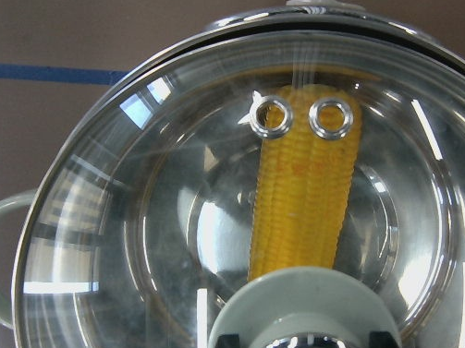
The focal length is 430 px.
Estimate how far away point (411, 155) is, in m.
0.237
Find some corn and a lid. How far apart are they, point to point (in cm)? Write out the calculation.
Corn: at (304, 170), depth ≈ 21.6 cm
Lid: at (134, 251), depth ≈ 22.4 cm
Gap in the image plane ≈ 9.8 cm
Depth gap = 22.4 − 21.6 = 0.8 cm
Distance = √(gap in the image plane² + depth gap²) = √(9.8² + 0.8²) = 9.8 cm
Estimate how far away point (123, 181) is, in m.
0.196
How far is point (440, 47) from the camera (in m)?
0.169
